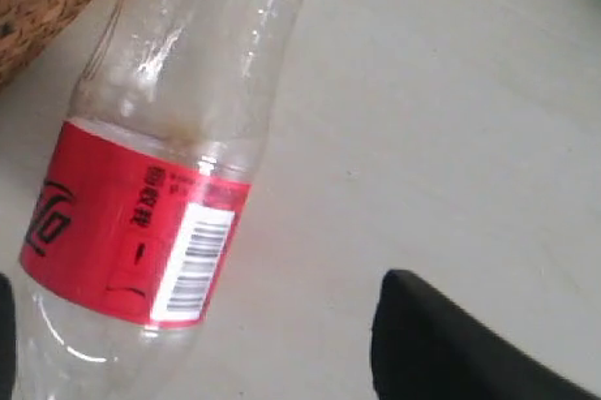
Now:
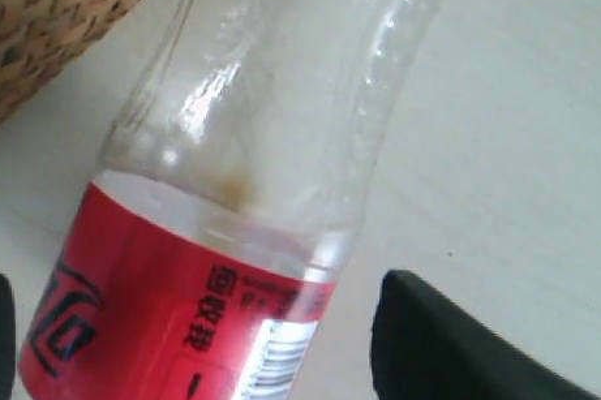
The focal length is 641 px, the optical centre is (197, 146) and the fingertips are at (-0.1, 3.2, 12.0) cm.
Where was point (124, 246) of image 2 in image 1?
[86, 158]
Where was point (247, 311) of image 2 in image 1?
[175, 198]
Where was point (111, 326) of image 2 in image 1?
[80, 214]
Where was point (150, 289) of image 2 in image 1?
[105, 186]
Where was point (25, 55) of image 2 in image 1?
[17, 29]
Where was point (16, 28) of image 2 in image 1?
[8, 8]
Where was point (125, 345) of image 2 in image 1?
[90, 226]
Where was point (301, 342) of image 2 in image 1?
[222, 225]
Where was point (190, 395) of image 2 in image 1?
[138, 259]
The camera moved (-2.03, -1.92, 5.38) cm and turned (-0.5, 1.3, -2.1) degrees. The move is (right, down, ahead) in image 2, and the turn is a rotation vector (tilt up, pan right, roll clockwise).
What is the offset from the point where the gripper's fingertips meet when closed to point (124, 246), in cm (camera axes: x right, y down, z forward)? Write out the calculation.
Match in image 1: (86, 158)
Lens distortion: small
Corrected for the turn = (86, 158) rotated by (0.5, -1.3, 2.1) degrees = (71, 148)
Disparity in y = 148 - 246 = -98 px
Pixels from centre = 148 - 146 = 2 px
Depth = (focal length * move down - pixels from centre * move ahead) / disparity = (641 * (-1.92) - 2 * 5.38) / (-98) = (-1230.72 - 10.76) / (-98) = -1241.48 / (-98) = 12.7 cm
Right of the camera = (x - centre x) * depth / focal length = (124 - 197) * 12.7 / 641 = -1.4 cm
Down from the camera = (y - centre y) * depth / focal length = (246 - 146) * 12.7 / 641 = 2.0 cm
Offset = (right, down, depth) - fingertips = (-1.4, 2.0, 12.7) - (-0.1, 3.2, 12.0) = (-1.3, -1.2, 0.7) cm
Between the fingers? maybe
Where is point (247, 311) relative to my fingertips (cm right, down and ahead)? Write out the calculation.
Match in image 1: (175, 198)
Lens distortion: small
Corrected for the turn = (175, 198) rotated by (0.5, -1.3, 2.1) degrees = (159, 191)
Disparity in y = 191 - 311 = -120 px
Pixels from centre = 191 - 146 = 45 px
Depth = (focal length * move down - pixels from centre * move ahead) / disparity = (641 * (-1.92) - 45 * 5.38) / (-120) = (-1230.72 - 242.1) / (-120) = -1472.82 / (-120) = 12.3 cm
Right of the camera = (x - centre x) * depth / focal length = (247 - 197) * 12.3 / 641 = 1.0 cm
Down from the camera = (y - centre y) * depth / focal length = (311 - 146) * 12.3 / 641 = 3.2 cm
Offset = (right, down, depth) - fingertips = (1.0, 3.2, 12.3) - (-0.1, 3.2, 12.0) = (1.1, 0.0, 0.3) cm
Between the fingers? yes
